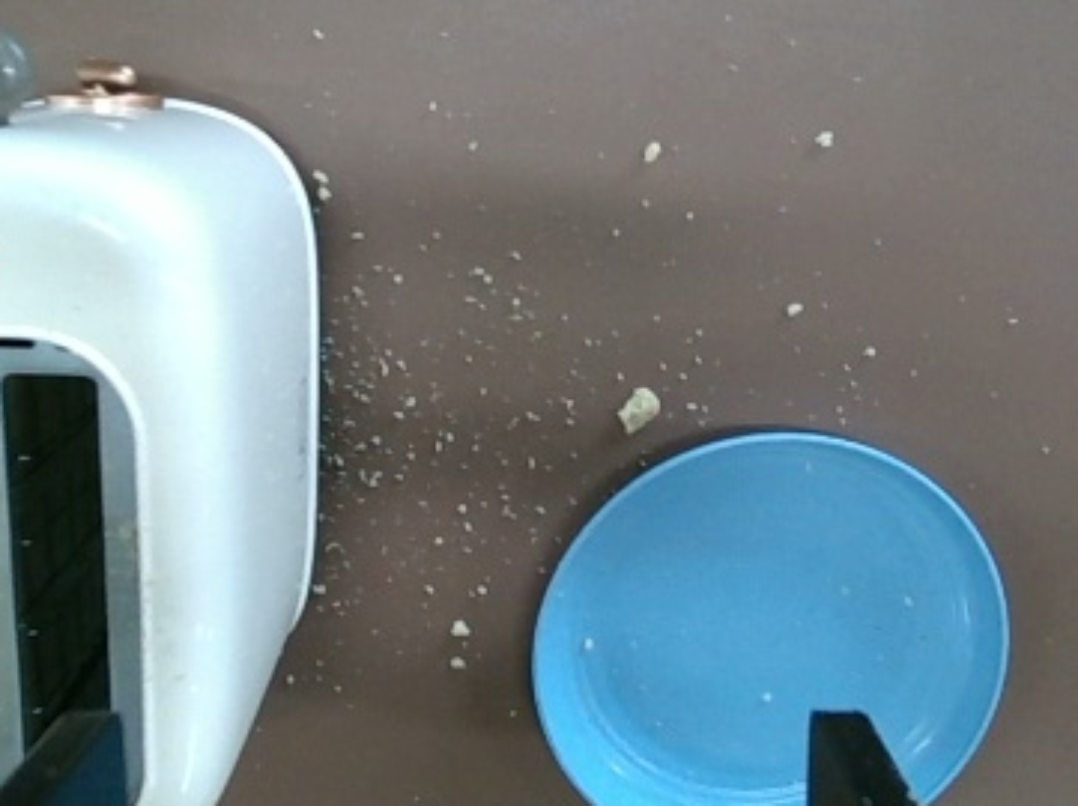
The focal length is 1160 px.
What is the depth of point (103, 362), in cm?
29.8
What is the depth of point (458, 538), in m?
0.487
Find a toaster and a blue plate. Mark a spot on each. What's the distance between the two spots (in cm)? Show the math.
Toaster: pixel (79, 270), depth ≈ 29.4 cm
Blue plate: pixel (768, 577), depth ≈ 49.0 cm
Gap in the image plane ≈ 24.7 cm
Depth gap = 49.0 − 29.4 = 19.6 cm
Distance = √(gap in the image plane² + depth gap²) = √(24.7² + 19.6²) = 31.5 cm
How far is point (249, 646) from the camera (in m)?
0.354
